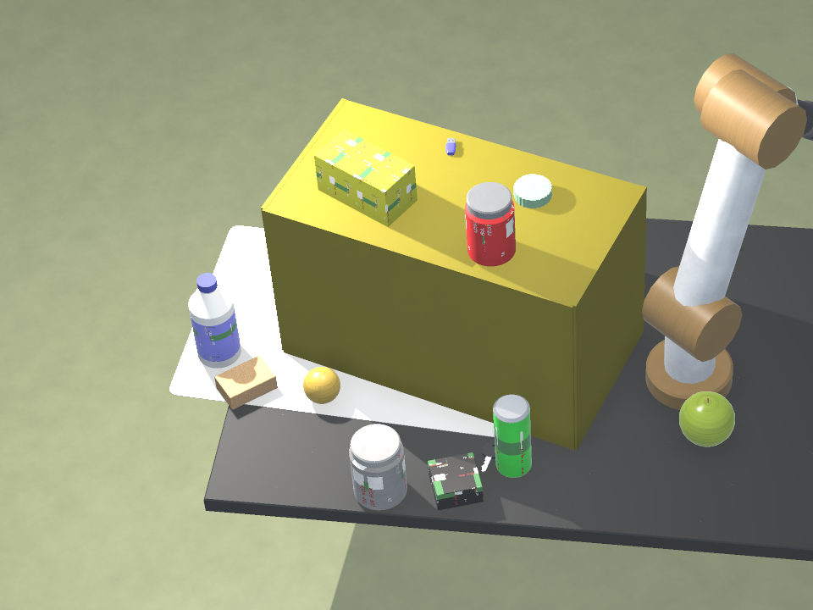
3D distance between the ball @ (321, 385) and the bottle @ (214, 324): 19 cm
the cap @ (533, 191) depth estimate: 331 cm
the cap @ (533, 191) ↔ the spot at (467, 129) distance: 160 cm
the ball @ (321, 385) z distance from camera: 345 cm
the jar @ (378, 467) camera depth: 327 cm
